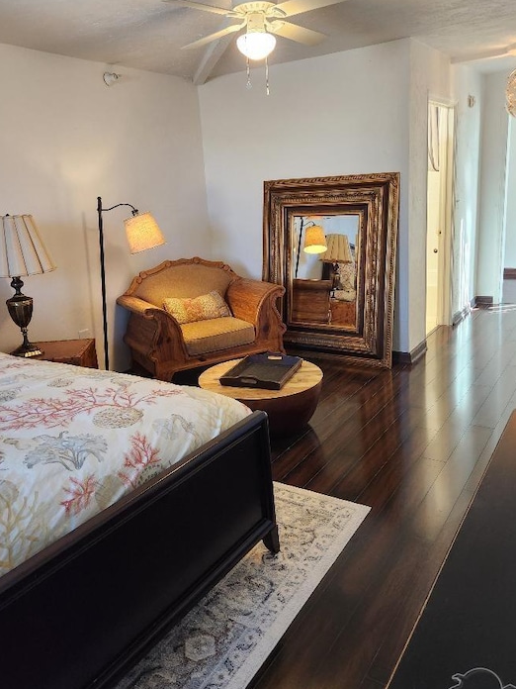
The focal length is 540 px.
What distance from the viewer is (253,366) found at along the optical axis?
3432 mm

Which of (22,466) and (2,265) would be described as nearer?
(22,466)

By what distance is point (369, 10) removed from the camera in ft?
11.0

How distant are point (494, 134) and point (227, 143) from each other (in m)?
3.43

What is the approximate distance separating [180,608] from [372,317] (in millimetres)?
3296

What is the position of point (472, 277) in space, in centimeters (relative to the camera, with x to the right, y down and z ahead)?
(266, -83, 662)

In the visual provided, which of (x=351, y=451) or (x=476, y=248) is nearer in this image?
(x=351, y=451)

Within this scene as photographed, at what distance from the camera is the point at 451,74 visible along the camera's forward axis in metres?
5.09

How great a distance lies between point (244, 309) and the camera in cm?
471

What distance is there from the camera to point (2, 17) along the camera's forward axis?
3067 millimetres

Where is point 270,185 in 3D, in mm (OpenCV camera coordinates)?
(117, -1480, 4975)

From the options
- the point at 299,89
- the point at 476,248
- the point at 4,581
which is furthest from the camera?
the point at 476,248

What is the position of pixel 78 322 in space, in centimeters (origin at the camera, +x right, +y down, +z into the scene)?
(-141, -18, 425)

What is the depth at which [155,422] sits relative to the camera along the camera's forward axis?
1901mm

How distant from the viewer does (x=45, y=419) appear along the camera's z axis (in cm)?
191

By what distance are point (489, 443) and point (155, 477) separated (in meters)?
2.24

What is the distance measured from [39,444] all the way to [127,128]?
3.49 metres

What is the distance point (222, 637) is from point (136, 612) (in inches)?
16.1

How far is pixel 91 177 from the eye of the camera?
13.8 ft

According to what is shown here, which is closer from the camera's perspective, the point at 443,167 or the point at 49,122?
the point at 49,122

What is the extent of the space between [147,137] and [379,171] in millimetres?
2011

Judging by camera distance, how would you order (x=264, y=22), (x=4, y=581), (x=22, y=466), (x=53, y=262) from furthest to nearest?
(x=53, y=262), (x=264, y=22), (x=22, y=466), (x=4, y=581)

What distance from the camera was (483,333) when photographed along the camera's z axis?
18.2 feet
